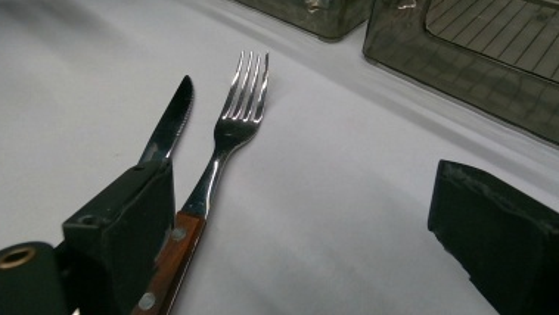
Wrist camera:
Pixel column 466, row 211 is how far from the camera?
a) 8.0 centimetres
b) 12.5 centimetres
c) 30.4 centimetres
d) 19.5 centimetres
a
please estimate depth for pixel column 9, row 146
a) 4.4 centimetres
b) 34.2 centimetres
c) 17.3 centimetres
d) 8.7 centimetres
c
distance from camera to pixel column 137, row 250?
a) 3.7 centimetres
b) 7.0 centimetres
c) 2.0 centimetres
b
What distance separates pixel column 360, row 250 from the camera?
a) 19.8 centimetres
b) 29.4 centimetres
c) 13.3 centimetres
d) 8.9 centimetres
c
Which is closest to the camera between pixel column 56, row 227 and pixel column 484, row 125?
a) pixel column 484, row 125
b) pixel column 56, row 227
b
